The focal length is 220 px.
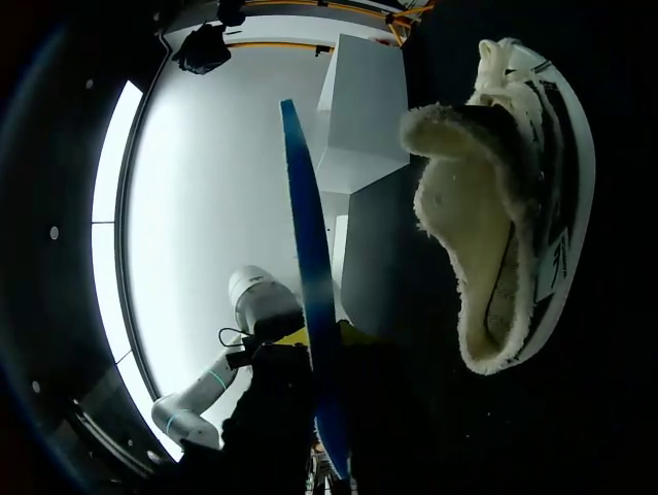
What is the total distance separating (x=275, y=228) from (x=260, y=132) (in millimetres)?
718

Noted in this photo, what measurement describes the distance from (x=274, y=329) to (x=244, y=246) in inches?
52.45

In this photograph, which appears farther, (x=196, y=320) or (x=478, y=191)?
(x=196, y=320)

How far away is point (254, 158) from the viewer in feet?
4.515

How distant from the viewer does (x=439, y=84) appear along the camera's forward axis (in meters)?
0.220

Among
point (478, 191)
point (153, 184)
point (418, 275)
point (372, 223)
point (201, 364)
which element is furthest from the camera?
point (201, 364)

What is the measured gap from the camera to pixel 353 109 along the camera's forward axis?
301 millimetres

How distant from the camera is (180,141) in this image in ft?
4.114

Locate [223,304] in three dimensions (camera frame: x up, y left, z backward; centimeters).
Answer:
(-42.0, 77.0, -142.3)

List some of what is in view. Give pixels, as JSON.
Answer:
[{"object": "white shoe", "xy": [515, 197]}]

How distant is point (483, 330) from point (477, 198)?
0.105 metres

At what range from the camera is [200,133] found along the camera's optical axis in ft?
4.190

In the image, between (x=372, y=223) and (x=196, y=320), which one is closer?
(x=372, y=223)

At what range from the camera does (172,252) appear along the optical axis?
1.330m

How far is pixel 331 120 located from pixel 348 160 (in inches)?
3.08

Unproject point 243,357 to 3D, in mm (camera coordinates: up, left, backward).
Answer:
(-106, 83, -179)

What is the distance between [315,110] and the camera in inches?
55.23

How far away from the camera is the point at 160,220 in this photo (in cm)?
129.1
